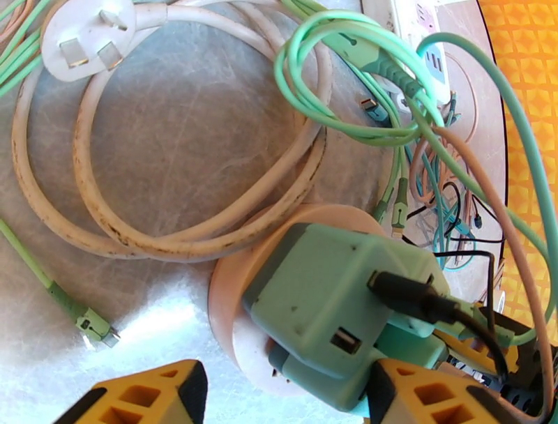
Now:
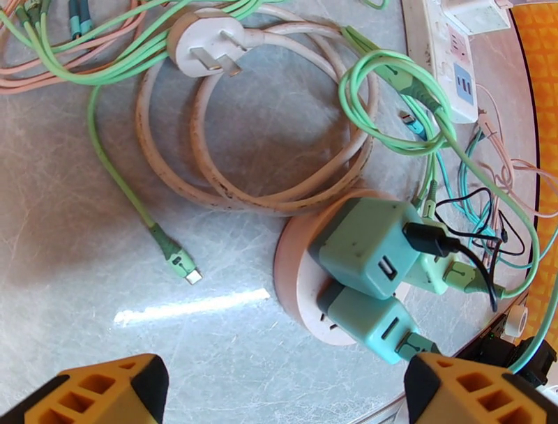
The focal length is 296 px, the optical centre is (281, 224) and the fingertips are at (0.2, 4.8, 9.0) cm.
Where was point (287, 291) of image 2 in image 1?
[226, 346]
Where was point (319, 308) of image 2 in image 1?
[268, 363]
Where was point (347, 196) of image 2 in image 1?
[290, 220]
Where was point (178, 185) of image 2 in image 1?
[66, 231]
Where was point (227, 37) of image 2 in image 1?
[106, 18]
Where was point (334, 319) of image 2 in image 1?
[288, 377]
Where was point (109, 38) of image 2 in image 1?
out of view
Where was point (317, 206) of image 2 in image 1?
[249, 240]
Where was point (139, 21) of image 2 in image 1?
[21, 21]
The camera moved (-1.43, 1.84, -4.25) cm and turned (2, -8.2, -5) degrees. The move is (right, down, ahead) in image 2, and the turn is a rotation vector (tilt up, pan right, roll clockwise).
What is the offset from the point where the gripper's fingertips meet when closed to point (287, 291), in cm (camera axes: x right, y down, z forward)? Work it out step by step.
Same point in image 1: (226, 346)
Lens distortion: too large to triangulate
Depth ≈ 16.2 cm
Right of the camera = (x - centre x) * depth / focal length = (287 - 281) * 16.2 / 296 = 0.3 cm
Down from the camera = (y - centre y) * depth / focal length = (291 - 224) * 16.2 / 296 = 3.7 cm
From the fingertips = (right, down, depth) - fingertips = (0.3, 3.7, 16.2) - (0.2, 4.8, 9.0) = (0.1, -1.1, 7.2) cm
Between the fingers? no
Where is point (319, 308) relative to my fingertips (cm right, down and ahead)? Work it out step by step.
Same point in image 1: (268, 363)
Lens distortion: too large to triangulate
Depth ≈ 15.9 cm
Right of the camera ≈ 2.1 cm
Down from the camera ≈ 4.7 cm
From the fingertips = (right, down, depth) - fingertips = (2.1, 4.7, 15.9) - (0.2, 4.8, 9.0) = (1.9, -0.1, 6.9) cm
Between the fingers? no
